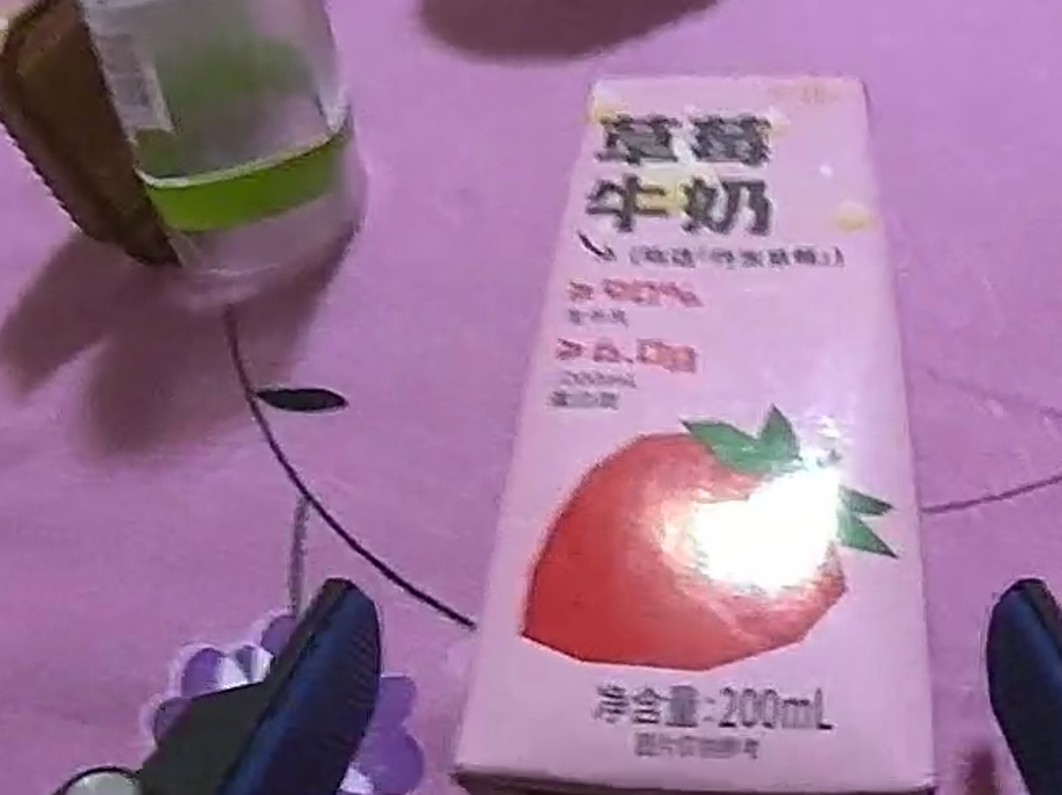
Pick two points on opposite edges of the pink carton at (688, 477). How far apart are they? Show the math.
Actual size ≈ 4.6 cm
Edges: (509, 477), (912, 477)
Size in the image = 912 - 509 = 403 px
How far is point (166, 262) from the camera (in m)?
0.213
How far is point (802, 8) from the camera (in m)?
0.254
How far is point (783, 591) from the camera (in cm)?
10.2
